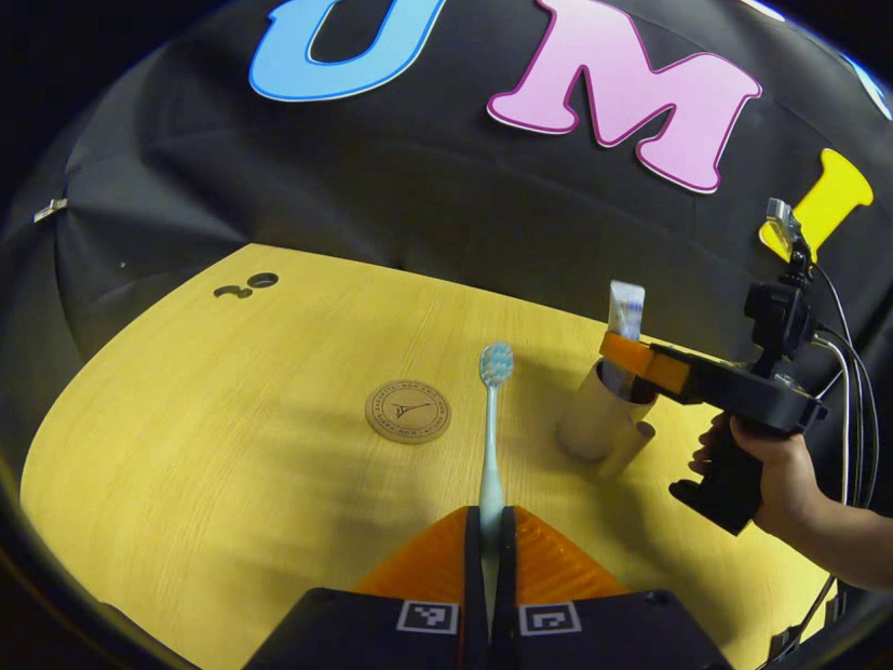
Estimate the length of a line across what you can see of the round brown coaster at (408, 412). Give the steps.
Physical span ≈ 8.8 cm
Opposite edges: (366, 412), (449, 412)
Span in the image = 449 − 366 = 83 px
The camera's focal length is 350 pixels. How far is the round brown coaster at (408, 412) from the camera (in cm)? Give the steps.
Distance = focal length × physical span / span in the image = 350 × 8.8 / 83 = 37.1 cm
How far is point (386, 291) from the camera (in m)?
0.54
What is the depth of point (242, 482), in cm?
22.3
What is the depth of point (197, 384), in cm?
27.9
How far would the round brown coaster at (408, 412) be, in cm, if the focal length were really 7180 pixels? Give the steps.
Distance = focal length × physical span / span in the image = 7180 × 8.8 / 83 = 761.3 cm
